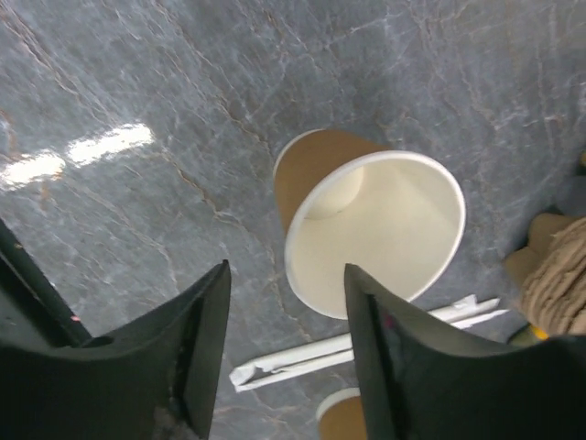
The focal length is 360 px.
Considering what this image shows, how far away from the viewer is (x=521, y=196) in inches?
11.80

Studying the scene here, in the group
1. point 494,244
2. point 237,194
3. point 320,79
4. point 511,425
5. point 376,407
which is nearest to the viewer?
point 511,425

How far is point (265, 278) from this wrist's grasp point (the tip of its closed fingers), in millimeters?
126

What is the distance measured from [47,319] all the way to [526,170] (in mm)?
377

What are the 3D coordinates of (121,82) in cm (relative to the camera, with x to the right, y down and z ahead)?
(-9.0, -7.3, 18.7)

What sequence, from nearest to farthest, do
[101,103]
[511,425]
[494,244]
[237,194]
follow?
1. [511,425]
2. [101,103]
3. [237,194]
4. [494,244]

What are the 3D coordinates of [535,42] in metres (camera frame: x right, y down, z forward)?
(0.162, -0.118, 0.236)

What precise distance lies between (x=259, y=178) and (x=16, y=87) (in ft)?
0.444

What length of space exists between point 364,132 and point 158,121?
128mm

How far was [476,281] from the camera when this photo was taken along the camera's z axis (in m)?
0.337

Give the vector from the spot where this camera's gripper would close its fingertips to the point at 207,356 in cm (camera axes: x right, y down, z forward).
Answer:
(-2.3, 2.0, -4.2)

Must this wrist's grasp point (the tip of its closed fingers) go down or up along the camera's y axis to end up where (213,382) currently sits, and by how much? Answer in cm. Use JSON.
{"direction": "down", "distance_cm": 3.2}

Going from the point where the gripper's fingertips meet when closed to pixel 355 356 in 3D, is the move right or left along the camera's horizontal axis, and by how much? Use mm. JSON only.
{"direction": "right", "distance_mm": 25}

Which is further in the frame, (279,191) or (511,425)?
(279,191)

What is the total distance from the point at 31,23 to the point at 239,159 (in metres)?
0.119

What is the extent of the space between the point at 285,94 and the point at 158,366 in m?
0.177

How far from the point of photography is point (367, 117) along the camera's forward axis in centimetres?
23.2

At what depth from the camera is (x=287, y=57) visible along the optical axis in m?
0.202

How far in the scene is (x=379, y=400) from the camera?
9.3 cm

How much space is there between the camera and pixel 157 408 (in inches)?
2.72

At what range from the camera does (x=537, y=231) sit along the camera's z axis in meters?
0.305

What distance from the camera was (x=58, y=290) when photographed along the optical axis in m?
0.234

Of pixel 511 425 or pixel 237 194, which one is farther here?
pixel 237 194

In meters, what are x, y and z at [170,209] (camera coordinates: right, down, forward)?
(-0.077, -0.007, 0.227)

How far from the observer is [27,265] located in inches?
8.79

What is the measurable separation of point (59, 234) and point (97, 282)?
42 mm

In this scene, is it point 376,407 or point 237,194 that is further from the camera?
point 237,194
